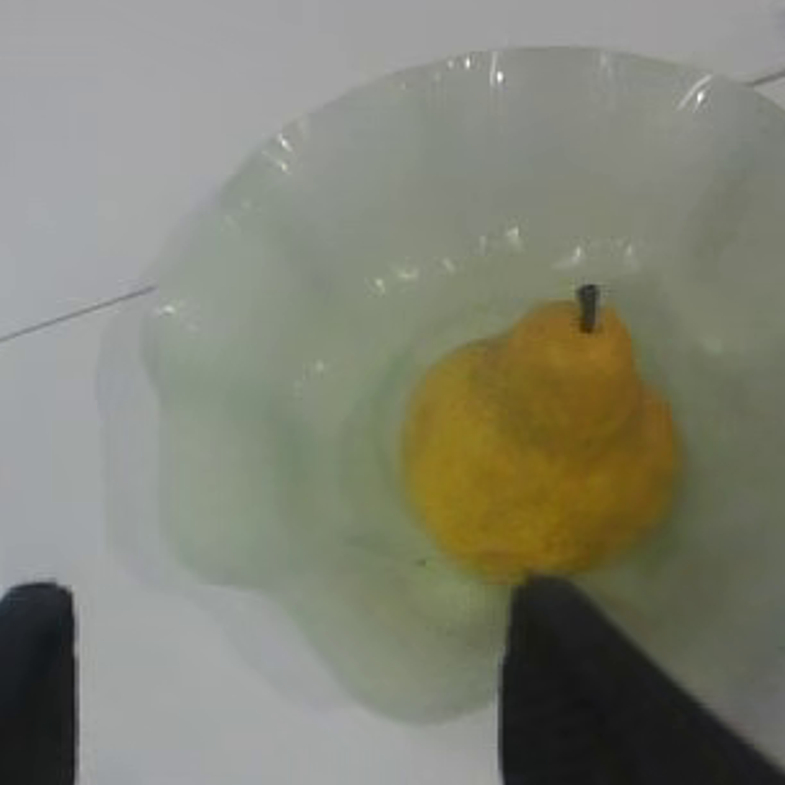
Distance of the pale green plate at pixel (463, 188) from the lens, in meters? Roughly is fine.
Roughly 0.42 m from the viewpoint.
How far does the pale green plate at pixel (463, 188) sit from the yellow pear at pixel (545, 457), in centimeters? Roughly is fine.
Around 13 cm, point to point.
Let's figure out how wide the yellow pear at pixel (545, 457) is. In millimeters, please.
About 70 mm, judging by the image.
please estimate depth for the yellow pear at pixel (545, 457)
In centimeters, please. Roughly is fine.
Somewhere near 32 cm.
